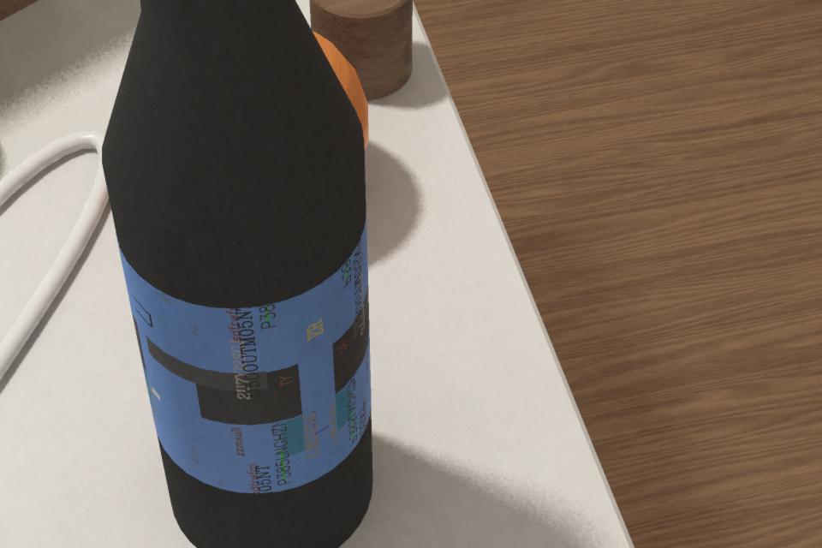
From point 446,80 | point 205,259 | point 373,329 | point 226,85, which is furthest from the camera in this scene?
point 446,80

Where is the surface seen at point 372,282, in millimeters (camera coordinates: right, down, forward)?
(-13, 3, 507)

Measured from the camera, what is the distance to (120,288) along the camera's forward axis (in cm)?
50.5

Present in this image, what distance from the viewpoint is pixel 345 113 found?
0.342 metres

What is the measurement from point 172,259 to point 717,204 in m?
1.541

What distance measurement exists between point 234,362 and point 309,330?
1.9cm

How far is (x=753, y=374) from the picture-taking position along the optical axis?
165.0cm

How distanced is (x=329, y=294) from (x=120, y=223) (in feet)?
0.166

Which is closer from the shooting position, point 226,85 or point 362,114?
point 226,85

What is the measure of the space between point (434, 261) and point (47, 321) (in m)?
0.128

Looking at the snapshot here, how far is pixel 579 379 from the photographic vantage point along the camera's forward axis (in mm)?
1644

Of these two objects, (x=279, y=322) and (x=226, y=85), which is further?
(x=279, y=322)

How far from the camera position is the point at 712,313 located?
1.707 m

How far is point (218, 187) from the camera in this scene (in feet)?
1.067

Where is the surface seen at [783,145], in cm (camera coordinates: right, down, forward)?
(46.0, -15.8, 188.9)

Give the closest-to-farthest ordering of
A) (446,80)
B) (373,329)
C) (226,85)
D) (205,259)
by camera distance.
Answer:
1. (226,85)
2. (205,259)
3. (373,329)
4. (446,80)

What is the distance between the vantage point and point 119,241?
0.357 m

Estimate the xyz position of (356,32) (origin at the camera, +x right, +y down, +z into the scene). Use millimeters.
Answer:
(-19, -86, 542)

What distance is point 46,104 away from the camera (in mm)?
565

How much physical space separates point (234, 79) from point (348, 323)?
0.271 feet

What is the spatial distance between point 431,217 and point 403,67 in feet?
0.224

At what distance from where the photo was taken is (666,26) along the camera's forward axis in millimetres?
2043
